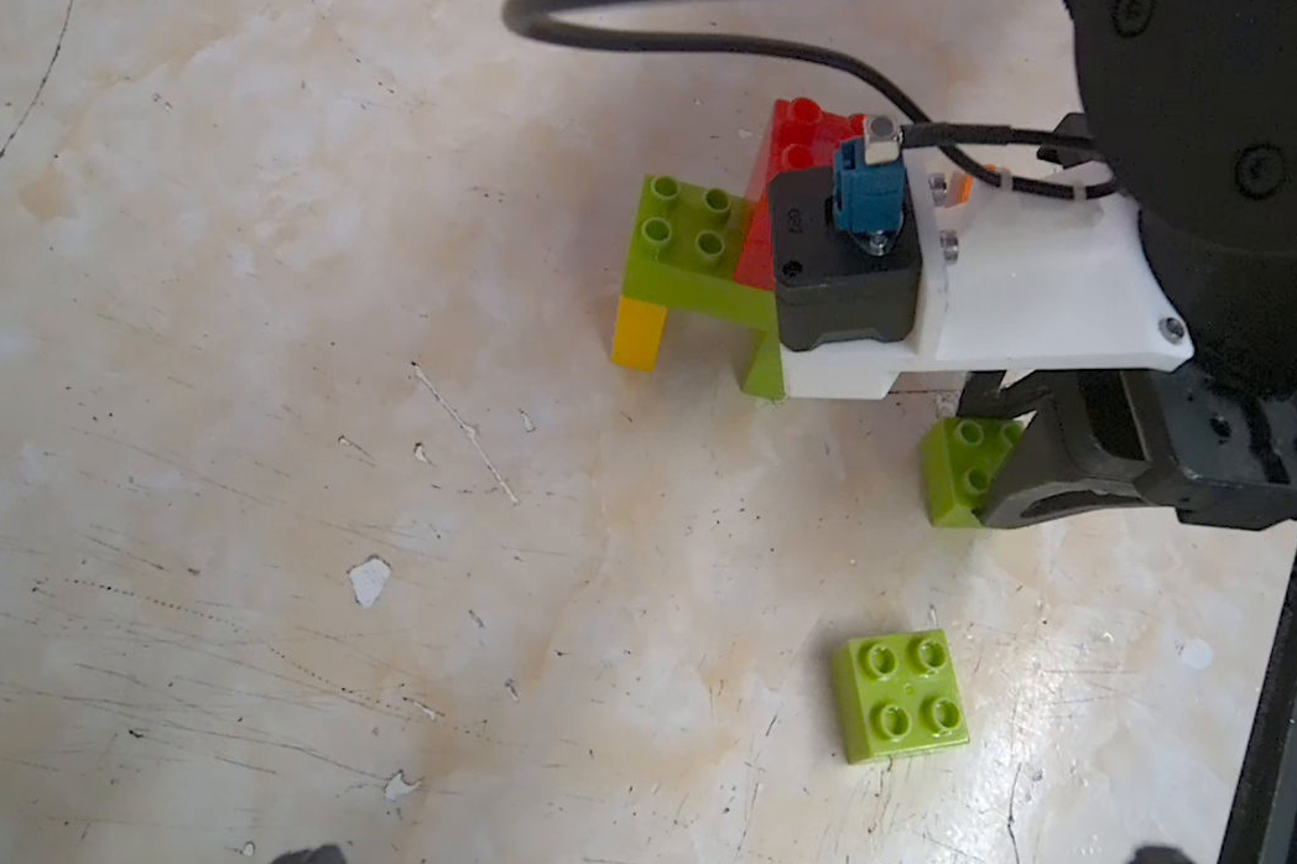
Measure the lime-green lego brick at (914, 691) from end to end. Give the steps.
Physical size ≈ 3.5 cm
Edge pixels: (839, 703), (957, 685)
Apparent size = √((957 - 839)² + (703 - 685)²) = 119 px
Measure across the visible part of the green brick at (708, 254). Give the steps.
Physical size ≈ 3.6 cm
Edge pixels: (694, 312), (724, 191)
Apparent size = √((724 - 694)² + (312 - 191)²) = 125 px
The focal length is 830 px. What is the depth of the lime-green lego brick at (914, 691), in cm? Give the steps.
Distance from the camera = focal length · physical size / apparent size = 830 · 3.5 / 119 = 24.4 cm
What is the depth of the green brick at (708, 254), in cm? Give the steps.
Distance from the camera = focal length · physical size / apparent size = 830 · 3.6 / 125 = 23.9 cm
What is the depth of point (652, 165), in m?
0.333
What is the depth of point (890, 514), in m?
0.288
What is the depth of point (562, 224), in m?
0.312
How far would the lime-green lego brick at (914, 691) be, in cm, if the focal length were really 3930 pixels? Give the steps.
Distance from the camera = focal length · physical size / apparent size = 3930 · 3.5 / 119 = 115.6 cm
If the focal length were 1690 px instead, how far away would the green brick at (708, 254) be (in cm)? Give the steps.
Distance from the camera = focal length · physical size / apparent size = 1690 · 3.6 / 125 = 48.7 cm
